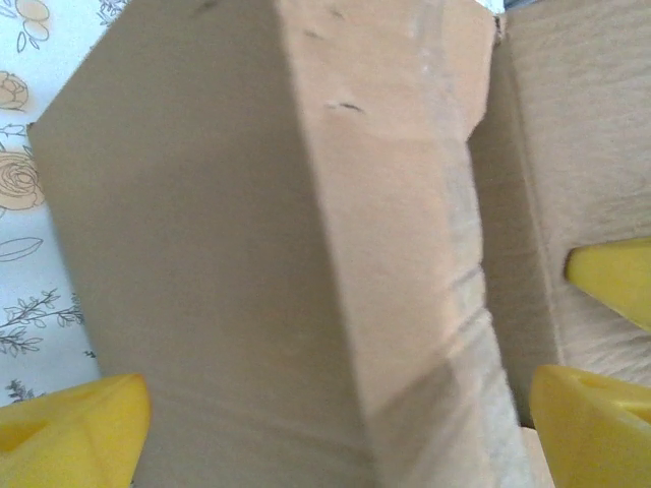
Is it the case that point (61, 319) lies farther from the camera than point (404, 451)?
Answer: yes
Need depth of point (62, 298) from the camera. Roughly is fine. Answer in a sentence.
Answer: Its depth is about 18 centimetres.
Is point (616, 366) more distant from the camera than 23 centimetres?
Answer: no
